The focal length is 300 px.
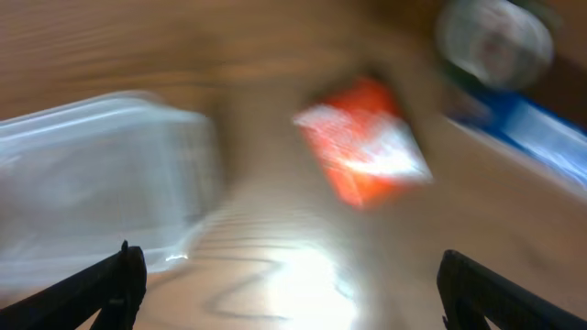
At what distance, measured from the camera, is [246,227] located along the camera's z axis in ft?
1.01

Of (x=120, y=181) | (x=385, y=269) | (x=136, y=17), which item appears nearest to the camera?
(x=385, y=269)

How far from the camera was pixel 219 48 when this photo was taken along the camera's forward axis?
29.1cm

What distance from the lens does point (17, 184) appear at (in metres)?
0.36

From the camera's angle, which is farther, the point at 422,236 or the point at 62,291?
the point at 422,236

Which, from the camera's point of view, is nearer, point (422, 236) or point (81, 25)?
point (422, 236)

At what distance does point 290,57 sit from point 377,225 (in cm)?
17.8

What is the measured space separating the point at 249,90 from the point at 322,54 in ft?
0.25

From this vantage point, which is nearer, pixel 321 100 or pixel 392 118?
pixel 392 118

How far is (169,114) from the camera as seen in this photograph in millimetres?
310

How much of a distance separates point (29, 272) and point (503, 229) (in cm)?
54.0

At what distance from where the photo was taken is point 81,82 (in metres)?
0.33

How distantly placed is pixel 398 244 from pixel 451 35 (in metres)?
0.19

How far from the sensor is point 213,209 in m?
0.31

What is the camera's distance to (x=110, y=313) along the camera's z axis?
8.1 centimetres

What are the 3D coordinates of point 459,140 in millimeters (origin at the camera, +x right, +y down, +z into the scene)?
(146, -20, 256)

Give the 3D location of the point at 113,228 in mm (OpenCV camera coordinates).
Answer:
(-206, 75, 342)

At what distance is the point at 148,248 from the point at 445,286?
0.33 meters

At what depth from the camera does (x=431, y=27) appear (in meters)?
0.25

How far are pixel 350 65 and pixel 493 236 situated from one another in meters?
0.20

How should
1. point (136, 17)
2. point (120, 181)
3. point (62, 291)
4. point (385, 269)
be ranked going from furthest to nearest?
1. point (120, 181)
2. point (136, 17)
3. point (385, 269)
4. point (62, 291)

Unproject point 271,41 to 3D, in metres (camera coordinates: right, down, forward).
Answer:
(-0.018, -0.115, 0.280)

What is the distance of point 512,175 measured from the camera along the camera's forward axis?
0.821 ft
